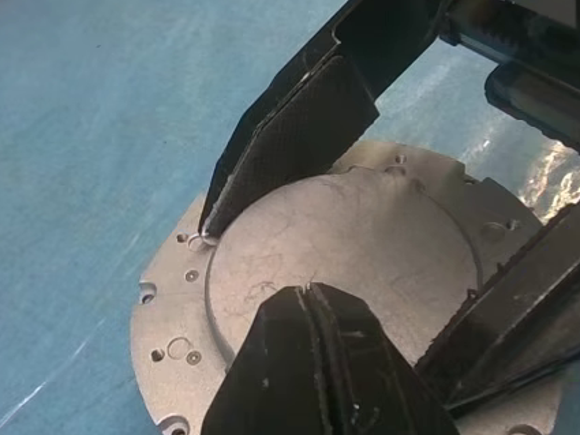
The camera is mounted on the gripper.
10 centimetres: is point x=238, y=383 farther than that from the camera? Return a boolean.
False
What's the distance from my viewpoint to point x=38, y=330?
16.4 centimetres
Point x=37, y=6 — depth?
33.5 centimetres
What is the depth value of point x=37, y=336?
16.3 centimetres
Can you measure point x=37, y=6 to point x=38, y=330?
25.5 centimetres
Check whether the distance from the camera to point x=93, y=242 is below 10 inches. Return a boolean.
True
